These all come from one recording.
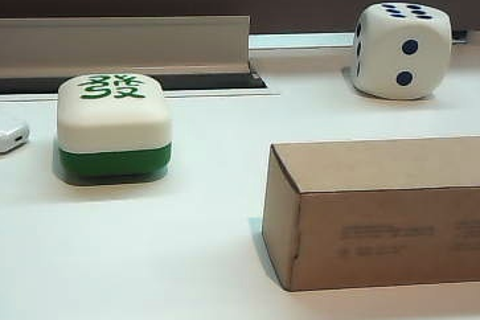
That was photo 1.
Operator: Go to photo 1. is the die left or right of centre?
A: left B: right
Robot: B
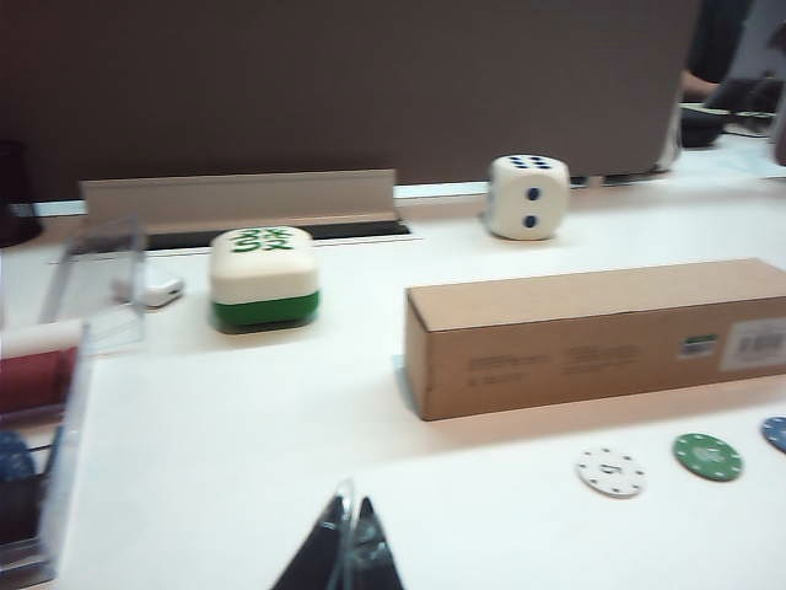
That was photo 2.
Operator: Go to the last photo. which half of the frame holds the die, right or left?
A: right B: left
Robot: A
